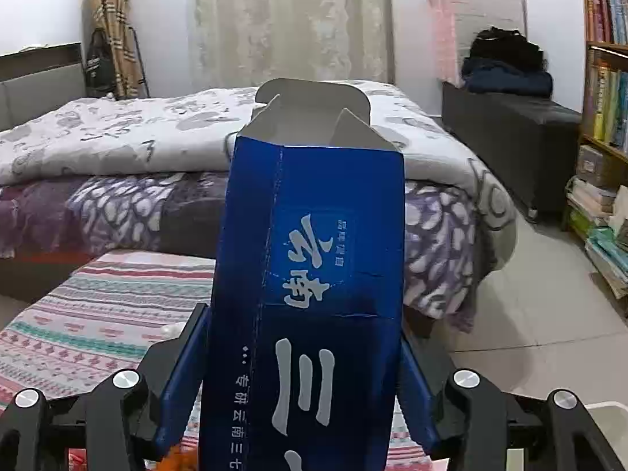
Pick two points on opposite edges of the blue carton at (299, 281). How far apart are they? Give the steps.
Physical span ≈ 5.4 cm
Endpoints: (215, 274), (401, 290)
Span in pixels = √((401 - 215)² + (290 - 274)²) = 187 px
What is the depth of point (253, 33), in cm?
232.1
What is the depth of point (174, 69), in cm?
250.9
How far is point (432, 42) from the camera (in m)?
2.128
